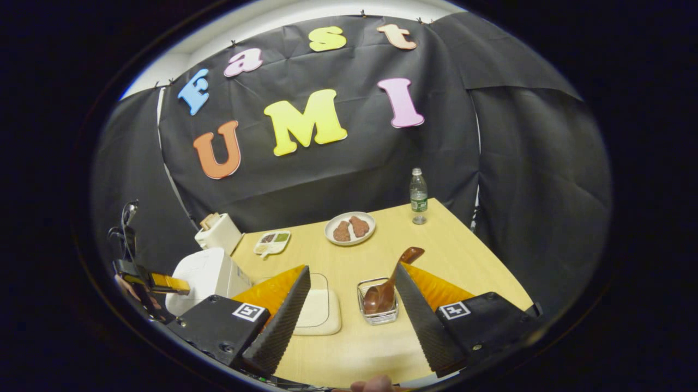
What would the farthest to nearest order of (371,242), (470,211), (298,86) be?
(470,211), (298,86), (371,242)

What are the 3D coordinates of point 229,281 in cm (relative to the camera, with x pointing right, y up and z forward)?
(-29.5, -22.7, 30.6)

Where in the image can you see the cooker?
(205, 275)

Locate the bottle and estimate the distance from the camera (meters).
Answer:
[418,196], 0.558 meters

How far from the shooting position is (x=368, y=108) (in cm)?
71.0

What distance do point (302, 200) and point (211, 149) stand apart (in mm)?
611

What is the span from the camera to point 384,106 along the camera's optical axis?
0.70 metres

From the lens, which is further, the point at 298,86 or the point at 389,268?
the point at 298,86

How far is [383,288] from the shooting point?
293mm

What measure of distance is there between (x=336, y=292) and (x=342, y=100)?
2.832ft

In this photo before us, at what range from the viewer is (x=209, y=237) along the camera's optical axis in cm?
54.1

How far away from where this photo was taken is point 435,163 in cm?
81.1

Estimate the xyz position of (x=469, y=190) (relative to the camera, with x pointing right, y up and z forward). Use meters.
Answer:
(0.716, 0.064, 0.874)

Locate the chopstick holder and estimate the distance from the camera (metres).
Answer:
(379, 318), 0.265 metres

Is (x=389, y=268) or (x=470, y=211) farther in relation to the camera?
(x=470, y=211)

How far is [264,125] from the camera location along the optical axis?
0.71 m

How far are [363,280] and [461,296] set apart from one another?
1.298ft

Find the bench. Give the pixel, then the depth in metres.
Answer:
(452, 256), 0.419 metres

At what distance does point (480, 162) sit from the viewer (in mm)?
793

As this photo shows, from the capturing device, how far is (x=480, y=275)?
31.6cm

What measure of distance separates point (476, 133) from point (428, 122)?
0.34m

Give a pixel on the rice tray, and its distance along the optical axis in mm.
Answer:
(321, 310), 336 mm
